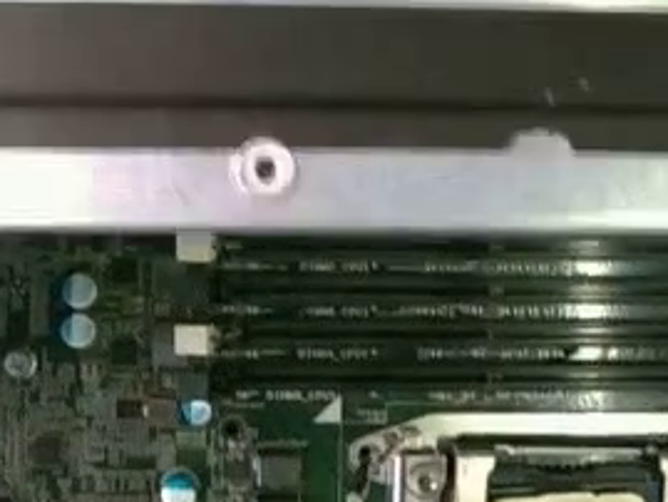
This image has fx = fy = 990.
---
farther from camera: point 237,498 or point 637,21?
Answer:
Of point 237,498 and point 637,21, the more remote from the camera is point 237,498.
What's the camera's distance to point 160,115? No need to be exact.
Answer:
Measured from the camera, point 160,115 is 8cm away.
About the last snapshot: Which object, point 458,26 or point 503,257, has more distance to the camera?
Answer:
Measured from the camera, the farther of point 458,26 and point 503,257 is point 503,257.
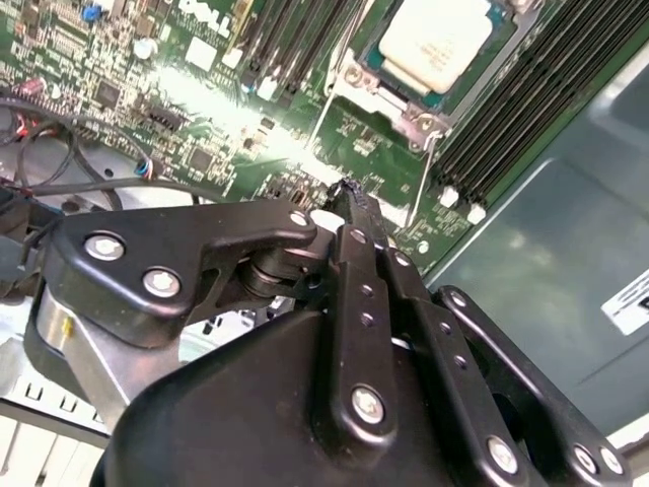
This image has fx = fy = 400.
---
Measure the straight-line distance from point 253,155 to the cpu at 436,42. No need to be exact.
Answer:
distance from point 253,155 to the cpu at 436,42 is roughly 11cm
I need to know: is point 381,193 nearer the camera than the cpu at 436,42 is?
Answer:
No
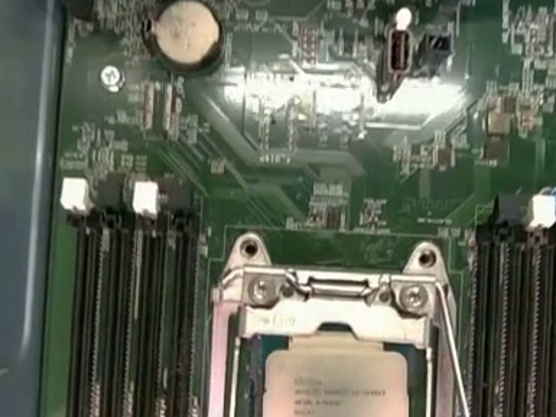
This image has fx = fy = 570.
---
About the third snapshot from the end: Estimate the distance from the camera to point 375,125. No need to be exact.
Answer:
The z-distance from the camera to point 375,125 is 8cm.
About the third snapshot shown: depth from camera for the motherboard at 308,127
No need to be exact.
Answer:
Seen from the camera, the motherboard at 308,127 lies at a depth of 19cm.
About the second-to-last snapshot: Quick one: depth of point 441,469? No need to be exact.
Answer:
Relative to the camera, point 441,469 sits at a depth of 7cm.
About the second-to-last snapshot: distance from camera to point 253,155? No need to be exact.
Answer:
The photo places point 253,155 at a depth of 23cm.
